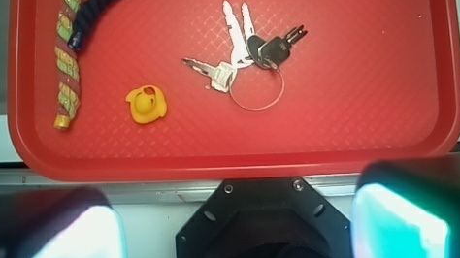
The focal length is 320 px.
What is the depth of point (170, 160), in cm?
27.8
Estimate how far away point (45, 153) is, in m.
0.275
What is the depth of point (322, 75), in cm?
28.9
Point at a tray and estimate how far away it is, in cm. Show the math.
Position in the image: (373, 3)
Opposite edges: (11, 22), (456, 13)
Apparent span = √((456 - 11)² + (22 - 13)²) = 445 px
Actual span ≈ 40.5 cm
Distance from the camera = focal length × actual span / apparent span = 320 × 40.5 / 445 = 29.1 cm
